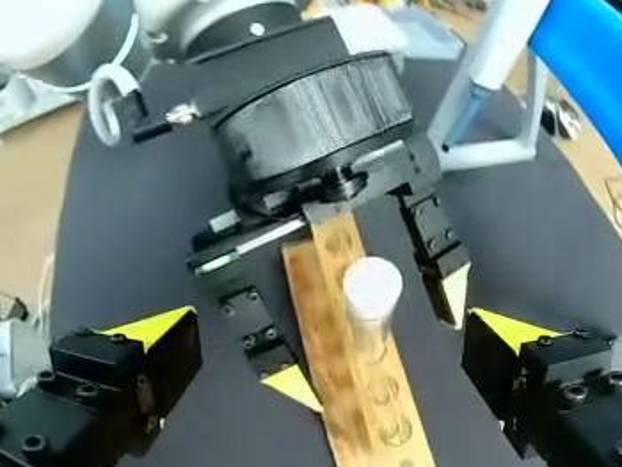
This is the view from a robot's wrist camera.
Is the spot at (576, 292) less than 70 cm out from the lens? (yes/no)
Yes
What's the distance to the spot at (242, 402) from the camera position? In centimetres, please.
31.8 cm
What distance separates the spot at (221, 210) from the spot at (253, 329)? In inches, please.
10.7 in
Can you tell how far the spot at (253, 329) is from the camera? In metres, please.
0.173 m
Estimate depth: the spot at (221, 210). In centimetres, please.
42.5 cm
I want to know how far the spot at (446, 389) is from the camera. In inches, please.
11.9 in
